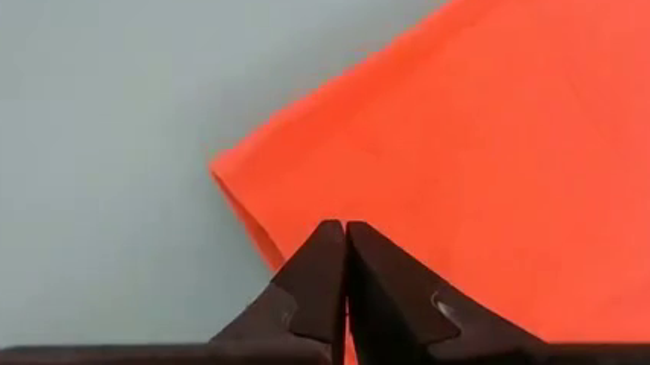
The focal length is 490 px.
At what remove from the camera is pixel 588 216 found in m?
0.20

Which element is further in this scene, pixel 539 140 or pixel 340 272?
pixel 539 140

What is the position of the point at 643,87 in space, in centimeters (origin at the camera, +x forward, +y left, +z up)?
(19.8, -12.5, 3.8)

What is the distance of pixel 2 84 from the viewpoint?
0.529 feet

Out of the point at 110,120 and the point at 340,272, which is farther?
the point at 110,120

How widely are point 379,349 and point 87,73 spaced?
0.14 meters

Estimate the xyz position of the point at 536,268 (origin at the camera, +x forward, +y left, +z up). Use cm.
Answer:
(19.4, -8.0, -3.3)

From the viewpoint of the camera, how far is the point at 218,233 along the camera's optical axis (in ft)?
0.58

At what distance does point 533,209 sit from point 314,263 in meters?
0.14

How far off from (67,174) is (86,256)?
0.097ft

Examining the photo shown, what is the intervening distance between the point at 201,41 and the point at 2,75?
0.227 feet

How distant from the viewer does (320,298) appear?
0.07 metres

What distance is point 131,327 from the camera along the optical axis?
17.2 centimetres

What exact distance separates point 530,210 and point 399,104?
2.55 inches

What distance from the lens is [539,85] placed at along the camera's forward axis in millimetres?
193

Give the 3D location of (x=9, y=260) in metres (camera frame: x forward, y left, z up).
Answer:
(0.164, 0.108, -0.027)

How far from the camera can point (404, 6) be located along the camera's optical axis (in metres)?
0.19

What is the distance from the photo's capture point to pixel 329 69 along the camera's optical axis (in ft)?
0.61

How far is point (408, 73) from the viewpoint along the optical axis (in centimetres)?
18.6
